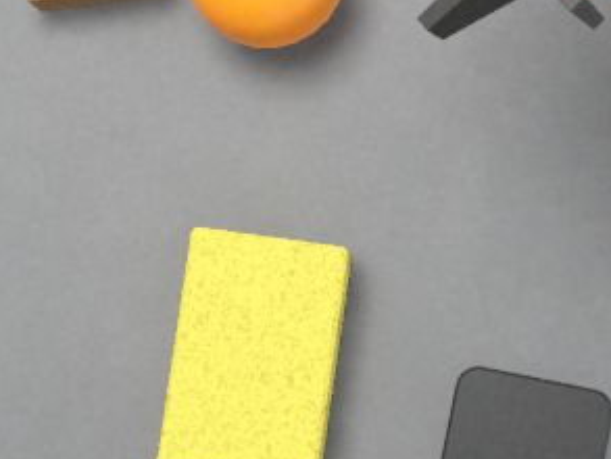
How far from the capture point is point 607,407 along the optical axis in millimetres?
871

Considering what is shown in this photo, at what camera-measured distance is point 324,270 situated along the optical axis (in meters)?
0.866

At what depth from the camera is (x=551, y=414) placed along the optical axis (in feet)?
2.865

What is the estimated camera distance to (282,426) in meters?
0.863

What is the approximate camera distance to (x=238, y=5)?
0.850 metres

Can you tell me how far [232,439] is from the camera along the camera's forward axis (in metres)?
0.865

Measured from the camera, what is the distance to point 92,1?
91.0 cm

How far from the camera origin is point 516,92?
35.21 inches

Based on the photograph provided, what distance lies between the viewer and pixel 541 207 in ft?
2.917
